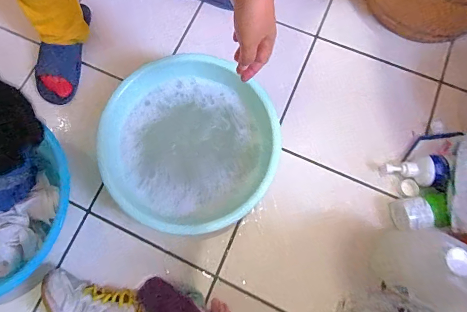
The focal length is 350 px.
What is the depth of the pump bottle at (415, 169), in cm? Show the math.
Edges: (381, 166), (450, 175)
Physical size: about 14.4 cm
Size in pixels = sqrt((450 - 381)^2 + (175 - 166)^2) = 70 px
Depth = focal length * physical size / size in pixels = 350 * 14.4 / 70 = 72.0 cm
